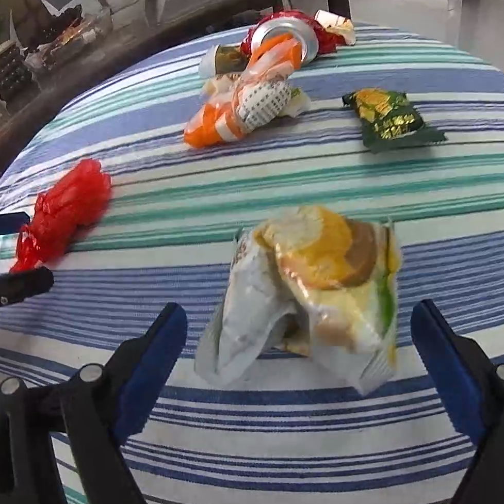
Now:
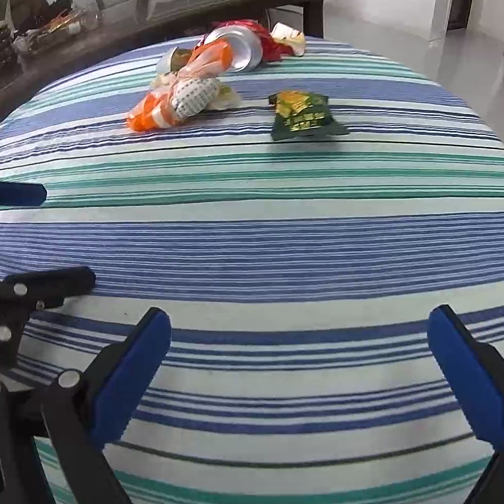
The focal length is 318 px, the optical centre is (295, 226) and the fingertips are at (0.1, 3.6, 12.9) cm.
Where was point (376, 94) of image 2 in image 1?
[445, 86]
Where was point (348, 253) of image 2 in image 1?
[473, 278]
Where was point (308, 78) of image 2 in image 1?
[370, 71]
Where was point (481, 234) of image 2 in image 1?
out of view
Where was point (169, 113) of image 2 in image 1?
[238, 124]
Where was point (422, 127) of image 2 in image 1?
[502, 121]
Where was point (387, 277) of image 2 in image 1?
out of view
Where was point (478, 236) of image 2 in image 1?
out of view
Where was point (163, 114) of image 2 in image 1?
[230, 127]
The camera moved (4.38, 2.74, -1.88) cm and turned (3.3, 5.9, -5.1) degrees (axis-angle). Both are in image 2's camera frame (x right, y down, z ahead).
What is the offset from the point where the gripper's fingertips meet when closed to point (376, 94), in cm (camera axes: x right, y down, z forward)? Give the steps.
Match in image 1: (445, 86)
Lens distortion: too large to triangulate
Estimated depth ≈ 29.1 cm
Right of the camera ≈ 8.1 cm
Down from the camera ≈ -13.1 cm
From the fingertips = (right, down, depth) - fingertips = (8.1, -13.1, 29.1) - (0.1, 3.6, 12.9) = (8.0, -16.7, 16.2) cm
Between the fingers? no
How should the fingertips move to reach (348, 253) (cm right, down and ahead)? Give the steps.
Match in image 1: (473, 278)
Lens distortion: too large to triangulate
Estimated depth ≈ 16.5 cm
Right of the camera = (x - centre x) × depth / focal length = (348 - 295) × 16.5 / 318 = 2.8 cm
Down from the camera = (y - centre y) × depth / focal length = (253 - 226) × 16.5 / 318 = 1.4 cm
From the fingertips = (right, down, depth) - fingertips = (2.8, 1.4, 16.5) - (0.1, 3.6, 12.9) = (2.7, -2.2, 3.6) cm
Between the fingers? no
